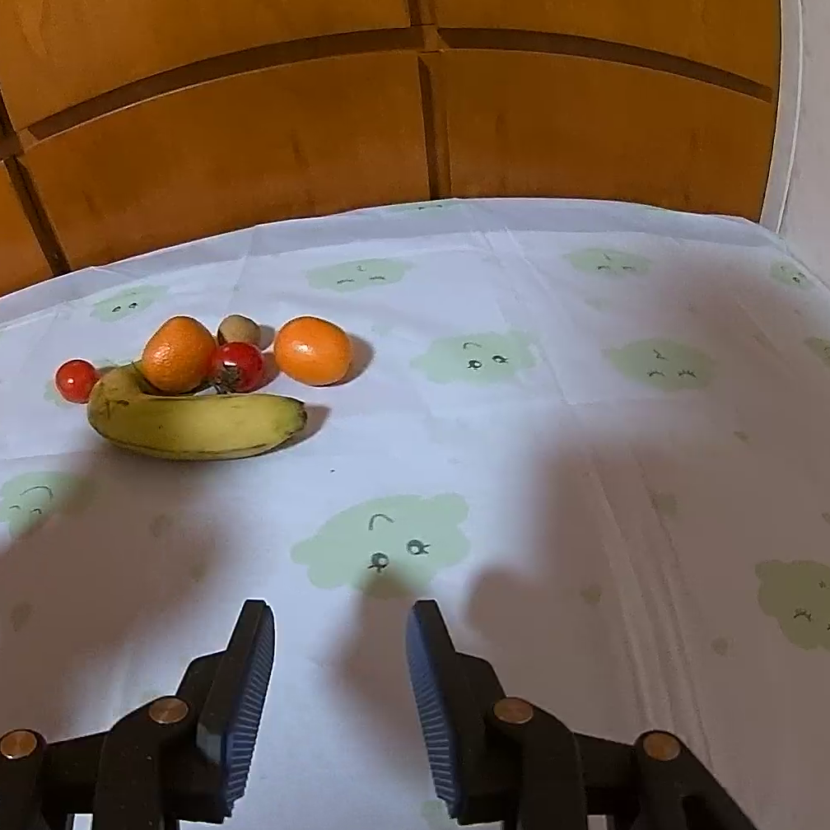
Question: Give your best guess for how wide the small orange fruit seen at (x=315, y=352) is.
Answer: 0.040 m

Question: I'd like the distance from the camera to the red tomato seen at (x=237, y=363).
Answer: 0.248 m

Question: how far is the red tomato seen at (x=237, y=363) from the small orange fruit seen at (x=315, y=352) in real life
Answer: 0.041 m

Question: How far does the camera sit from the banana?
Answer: 0.214 m

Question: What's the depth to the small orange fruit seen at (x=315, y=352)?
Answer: 0.240 m

